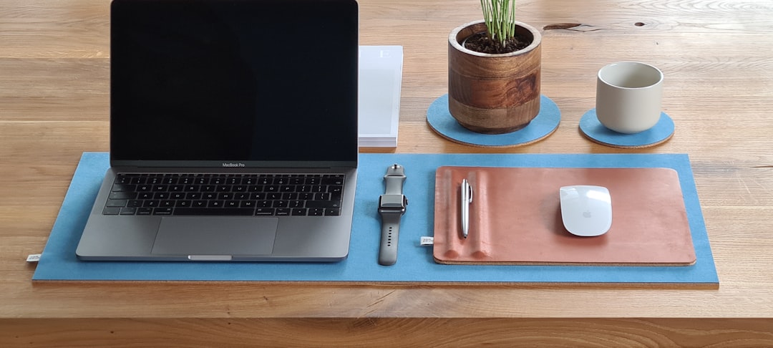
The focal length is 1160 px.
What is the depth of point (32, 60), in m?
1.726
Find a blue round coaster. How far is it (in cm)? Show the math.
Position in the image: (505, 139)
Edge pixels: (426, 122), (557, 127)
Span in pixels = sqrt((557 - 426)^2 + (127 - 122)^2) = 131 px
Actual span ≈ 16.9 cm
Depth = focal length * actual span / span in pixels = 1160 * 16.9 / 131 = 149.6 cm
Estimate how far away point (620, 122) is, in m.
1.458
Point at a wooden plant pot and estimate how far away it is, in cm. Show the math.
Position in the image: (493, 83)
Edge pixels: (480, 21), (504, 132)
Span in pixels = sqrt((504 - 480)^2 + (132 - 21)^2) = 114 px
Actual span ≈ 14.3 cm
Depth = focal length * actual span / span in pixels = 1160 * 14.3 / 114 = 145.5 cm
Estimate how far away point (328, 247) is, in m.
1.293
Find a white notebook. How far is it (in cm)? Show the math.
Position in the image: (379, 94)
Edge pixels: (377, 146), (382, 46)
Span in pixels = sqrt((382 - 377)^2 + (146 - 46)^2) = 100 px
Actual span ≈ 13.7 cm
Depth = focal length * actual span / span in pixels = 1160 * 13.7 / 100 = 158.9 cm
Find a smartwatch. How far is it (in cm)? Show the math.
Position in the image: (391, 213)
Edge pixels: (386, 265), (396, 164)
Span in pixels = sqrt((396 - 386)^2 + (265 - 164)^2) = 101 px
Actual span ≈ 11.8 cm
Depth = focal length * actual span / span in pixels = 1160 * 11.8 / 101 = 135.5 cm
